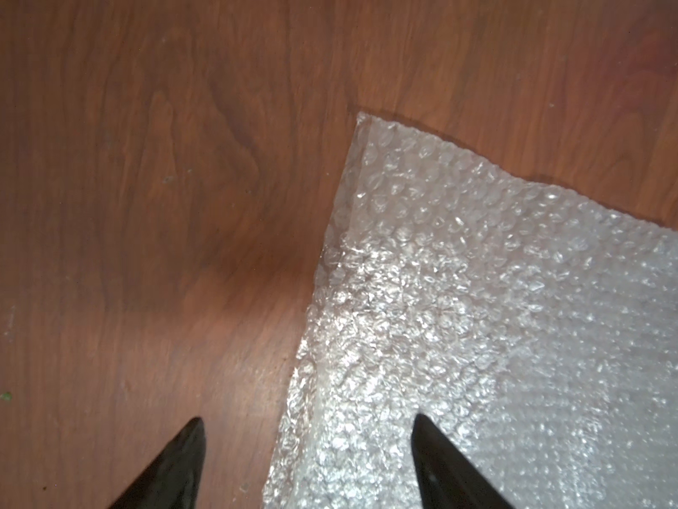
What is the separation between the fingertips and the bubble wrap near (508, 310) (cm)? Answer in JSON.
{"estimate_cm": 13.2}
